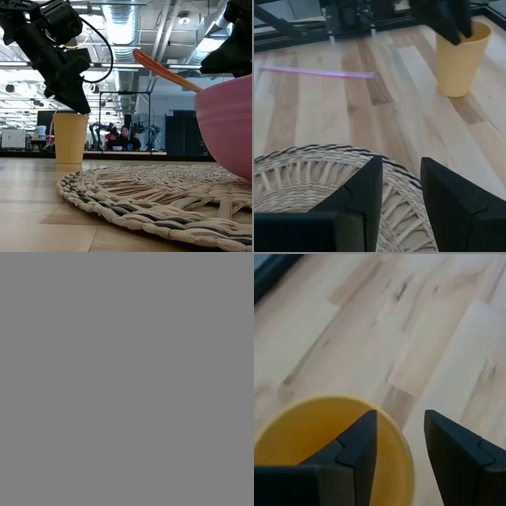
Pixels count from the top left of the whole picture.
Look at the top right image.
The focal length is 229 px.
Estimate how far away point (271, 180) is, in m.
0.29
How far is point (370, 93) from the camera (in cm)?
40.9
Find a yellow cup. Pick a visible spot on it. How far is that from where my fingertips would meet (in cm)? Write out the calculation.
Where the fingertips would meet: pixel (404, 166), depth ≈ 10.9 cm
Yellow cup: pixel (460, 59), depth ≈ 32.3 cm
Ahead = object depth - fingertip depth = 32.3 - 10.9 = 21.4 cm
Right of the fingertips ≈ 10.1 cm
Down from the fingertips ≈ -11.6 cm
Distance = √(ahead² + right² + down²) = √(21.4² + 10.1² + (-11.6)²) = 26.4 cm
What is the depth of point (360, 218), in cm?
5.5
